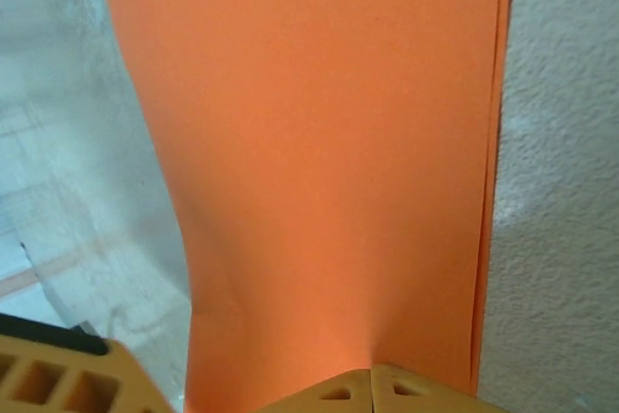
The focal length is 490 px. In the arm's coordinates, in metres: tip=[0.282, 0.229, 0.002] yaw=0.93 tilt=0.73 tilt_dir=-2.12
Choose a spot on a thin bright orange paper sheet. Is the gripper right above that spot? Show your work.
Thin bright orange paper sheet: at (315, 64)
Spot straight below the gripper: (380, 388)
Error right in the picture ≈ -0.011 m
Error up in the picture ≈ 0.060 m
Picture right, in the arm's axes = (cos(yaw), sin(yaw)) = (cos(0.93), sin(0.93)) = (0.598, 0.802)
Picture up, in the arm's axes = (-sin(yaw), cos(yaw)) = (-0.802, 0.598)
Move = error right * picture right + error up * picture up = -0.011 * (0.598, 0.802) + 0.060 * (-0.802, 0.598) = (-0.055, 0.027) m
Goal = tip + move = (0.282, 0.229) + (-0.055, 0.027) = (0.227, 0.256) m
Distance to move = sqrt((-0.055)^2 + 0.027^2) = 0.061 m
Lined up (within 0.02 m)? 0.061 >= 0.02, so no
